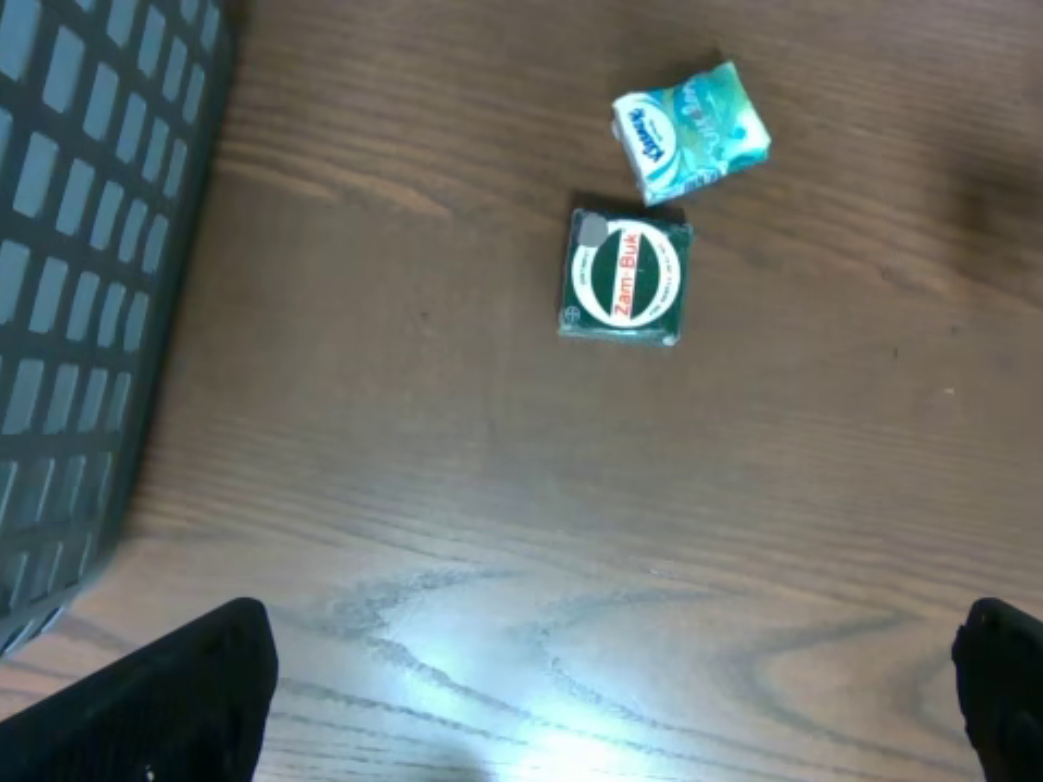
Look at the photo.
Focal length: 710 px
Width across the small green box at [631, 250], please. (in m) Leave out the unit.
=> 0.061
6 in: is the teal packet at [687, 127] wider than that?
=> nope
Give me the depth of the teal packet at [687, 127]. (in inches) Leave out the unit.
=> 14.1
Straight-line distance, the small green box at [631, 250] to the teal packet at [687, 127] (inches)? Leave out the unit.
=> 2.7
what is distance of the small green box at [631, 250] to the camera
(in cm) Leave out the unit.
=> 36.3
